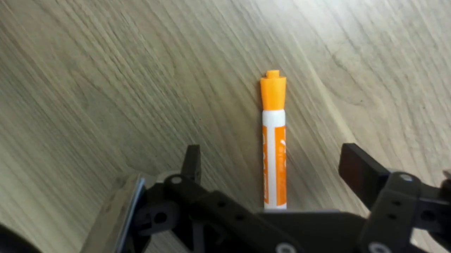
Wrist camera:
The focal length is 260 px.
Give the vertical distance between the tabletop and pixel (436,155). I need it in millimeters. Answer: Around 0 mm
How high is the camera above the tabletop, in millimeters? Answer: Around 203 mm
